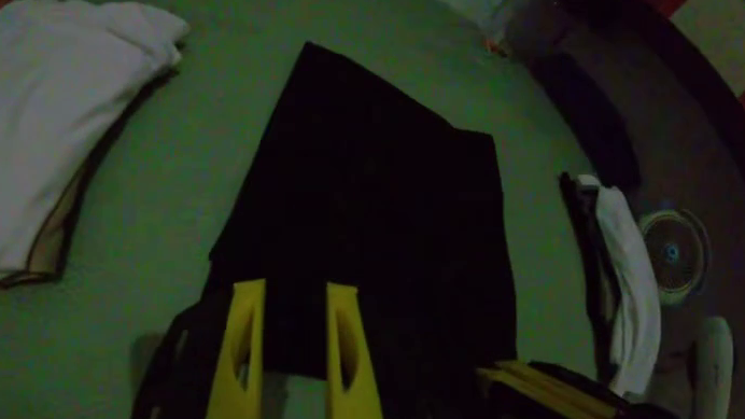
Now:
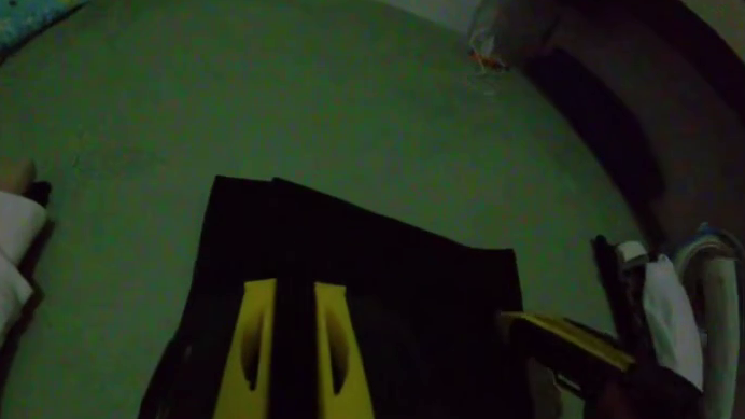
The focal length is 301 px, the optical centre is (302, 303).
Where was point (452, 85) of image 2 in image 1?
[460, 52]
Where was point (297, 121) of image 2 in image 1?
[349, 38]
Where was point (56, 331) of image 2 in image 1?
[187, 92]
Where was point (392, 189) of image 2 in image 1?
[409, 87]
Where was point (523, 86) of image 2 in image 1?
[523, 74]
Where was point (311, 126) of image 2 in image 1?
[358, 43]
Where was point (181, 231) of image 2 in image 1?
[280, 66]
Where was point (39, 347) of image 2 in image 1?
[171, 98]
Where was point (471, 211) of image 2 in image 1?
[461, 117]
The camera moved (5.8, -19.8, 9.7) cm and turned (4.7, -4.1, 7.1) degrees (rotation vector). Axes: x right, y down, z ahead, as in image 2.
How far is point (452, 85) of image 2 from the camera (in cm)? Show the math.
Same point in image 1: (460, 52)
Lens distortion: too large to triangulate
Depth by eye ≈ 47.4 cm
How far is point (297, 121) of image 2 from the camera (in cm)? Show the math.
Same point in image 1: (349, 38)
Lens distortion: too large to triangulate
Depth by eye ≈ 30.3 cm
